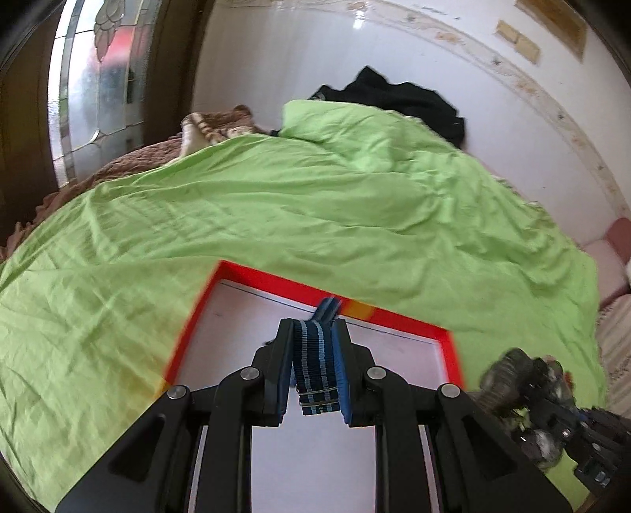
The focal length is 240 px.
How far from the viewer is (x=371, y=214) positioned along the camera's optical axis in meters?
0.388

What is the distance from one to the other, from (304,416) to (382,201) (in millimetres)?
347

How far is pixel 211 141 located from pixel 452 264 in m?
0.524

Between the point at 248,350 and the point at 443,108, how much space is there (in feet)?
2.354

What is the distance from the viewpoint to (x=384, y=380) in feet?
0.244

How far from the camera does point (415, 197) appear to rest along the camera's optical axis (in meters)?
0.424

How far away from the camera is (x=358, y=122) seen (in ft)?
1.448

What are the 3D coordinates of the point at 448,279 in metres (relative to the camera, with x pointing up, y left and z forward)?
(-0.026, -0.227, 0.363)

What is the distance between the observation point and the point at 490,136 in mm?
549

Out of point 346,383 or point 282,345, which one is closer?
point 346,383

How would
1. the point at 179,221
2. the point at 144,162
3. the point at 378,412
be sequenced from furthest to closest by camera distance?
1. the point at 144,162
2. the point at 179,221
3. the point at 378,412

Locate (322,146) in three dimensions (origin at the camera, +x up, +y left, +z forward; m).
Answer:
(0.252, -0.018, 0.481)

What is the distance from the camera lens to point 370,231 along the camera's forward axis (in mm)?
368

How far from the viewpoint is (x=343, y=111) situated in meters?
0.445

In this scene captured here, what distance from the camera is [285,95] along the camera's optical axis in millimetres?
704

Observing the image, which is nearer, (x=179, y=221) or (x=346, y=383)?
(x=346, y=383)

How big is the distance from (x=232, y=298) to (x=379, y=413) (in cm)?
17.0

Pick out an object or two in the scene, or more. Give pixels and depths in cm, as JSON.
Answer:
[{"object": "wide green bedspread", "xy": [315, 221], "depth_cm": 34.2}]
